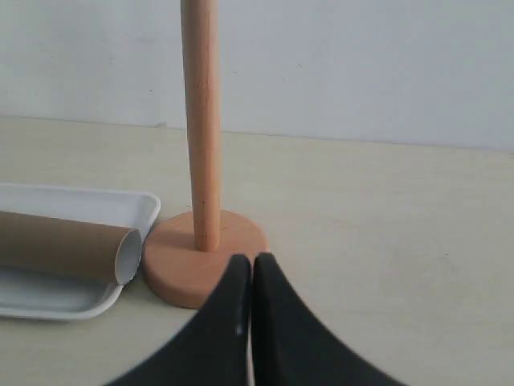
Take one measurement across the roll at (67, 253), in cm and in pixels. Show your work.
True span: about 4.8 cm
Edges: (65, 275), (72, 220)
Span in pixels = sqrt((72 - 65)^2 + (275 - 220)^2) = 55 px
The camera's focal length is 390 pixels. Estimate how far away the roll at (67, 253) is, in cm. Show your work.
Depth = focal length * true span / span in pixels = 390 * 4.8 / 55 = 34.0 cm
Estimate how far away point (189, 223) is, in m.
0.428
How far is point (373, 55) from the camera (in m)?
0.603
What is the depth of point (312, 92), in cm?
64.2
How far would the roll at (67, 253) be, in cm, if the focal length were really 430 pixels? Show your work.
Depth = focal length * true span / span in pixels = 430 * 4.8 / 55 = 37.5 cm
